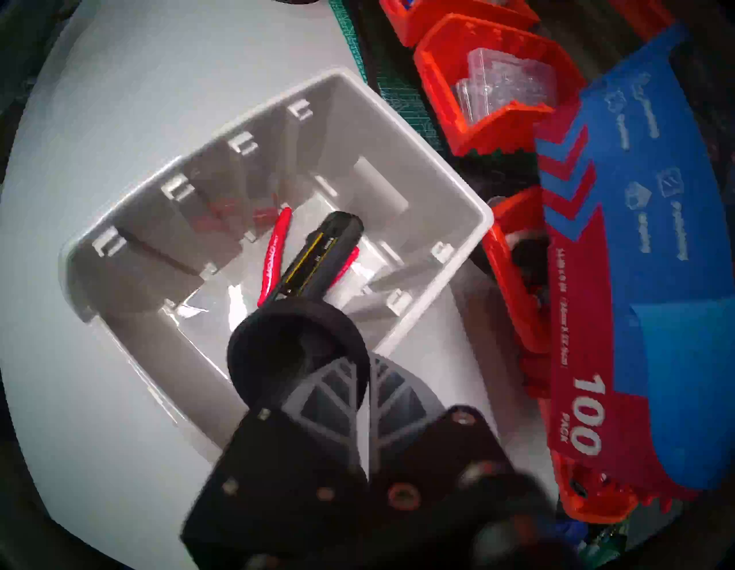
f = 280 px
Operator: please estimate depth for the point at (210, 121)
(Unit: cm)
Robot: Approximately 27.3 centimetres.
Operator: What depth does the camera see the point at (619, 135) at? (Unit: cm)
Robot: Approximately 9.1 centimetres.
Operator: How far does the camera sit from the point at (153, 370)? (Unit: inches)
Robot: Approximately 6.5 inches.
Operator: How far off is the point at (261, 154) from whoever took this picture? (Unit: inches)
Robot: Approximately 7.3 inches.
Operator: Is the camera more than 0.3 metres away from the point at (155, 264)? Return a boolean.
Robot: False
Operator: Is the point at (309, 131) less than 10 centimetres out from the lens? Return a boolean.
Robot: False
